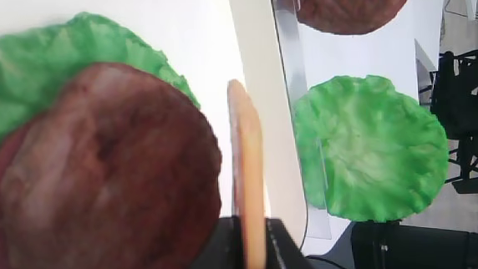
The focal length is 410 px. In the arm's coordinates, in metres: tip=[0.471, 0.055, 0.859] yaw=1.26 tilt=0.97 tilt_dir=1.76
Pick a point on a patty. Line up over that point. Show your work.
Patty: pixel (103, 200)
Going straight down, the gripper lands at: (159, 222)
Offset right in the picture ≈ -0.024 m
Offset up in the picture ≈ 0.010 m
Picture right, in the arm's axes = (cos(yaw), sin(yaw)) = (cos(1.26), sin(1.26)) = (0.306, 0.952)
Picture up, in the arm's axes = (-sin(yaw), cos(yaw)) = (-0.952, 0.306)
Move = offset right · picture right + offset up · picture up = -0.024 · (0.306, 0.952) + 0.010 · (-0.952, 0.306) = (-0.017, -0.020) m
New position = tip + move = (0.471, 0.055) + (-0.017, -0.020) = (0.454, 0.035) m
Distance to move = √((-0.017)² + (-0.020)²) = 0.026 m
Lined up before moving (within 0.02 m)? 0.026 ≥ 0.02, so no
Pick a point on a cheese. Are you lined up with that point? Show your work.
Cheese: pixel (247, 150)
Going straight down, the gripper lands at: (159, 222)
Offset right in the picture ≈ -0.023 m (measured parallel to the ground, though from here the point appears right of the landing spot)
Offset up in the picture ≈ 0.024 m
Picture right, in the arm's axes = (cos(yaw), sin(yaw)) = (cos(1.26), sin(1.26)) = (0.306, 0.952)
Picture up, in the arm's axes = (-sin(yaw), cos(yaw)) = (-0.952, 0.306)
Move = offset right · picture right + offset up · picture up = -0.023 · (0.306, 0.952) + 0.024 · (-0.952, 0.306) = (-0.030, -0.015) m
New position = tip + move = (0.471, 0.055) + (-0.030, -0.015) = (0.441, 0.040) m
Distance to move = √((-0.030)² + (-0.015)²) = 0.034 m
Lined up (within 0.02 m)? 0.034 ≥ 0.02, so no
